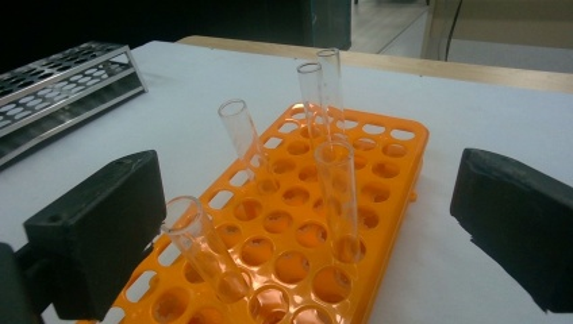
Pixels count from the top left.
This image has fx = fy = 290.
Comparing the orange rack seen at x=311, y=289 and the test tube seen at x=188, y=226, the more distant object is the orange rack.
The real-world distance between the orange rack seen at x=311, y=289 and the test tube seen at x=188, y=226 is approximately 7 centimetres.
